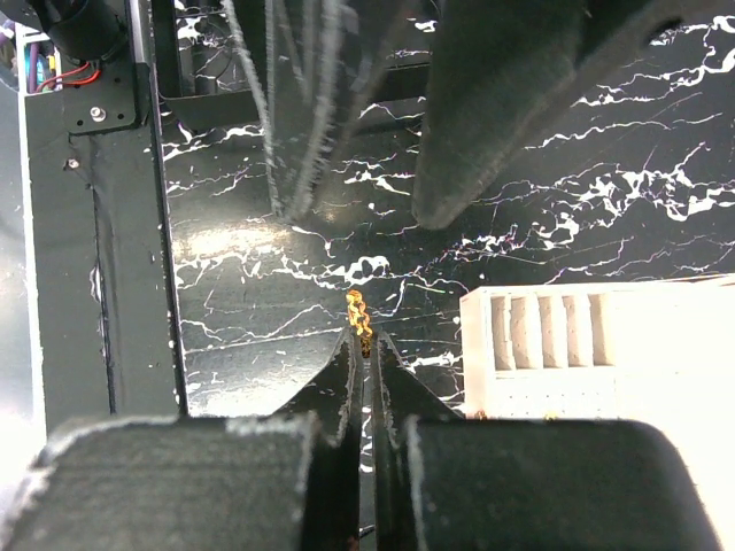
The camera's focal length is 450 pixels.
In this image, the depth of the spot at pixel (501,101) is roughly 0.12 m.
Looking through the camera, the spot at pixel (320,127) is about 0.09 m away.
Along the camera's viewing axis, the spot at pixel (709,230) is 0.44 m out.
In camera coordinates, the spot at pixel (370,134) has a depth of 0.45 m.
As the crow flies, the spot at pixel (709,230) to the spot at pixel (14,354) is 0.68 m.
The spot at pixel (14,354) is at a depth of 0.41 m.
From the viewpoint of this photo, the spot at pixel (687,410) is 0.35 m away.
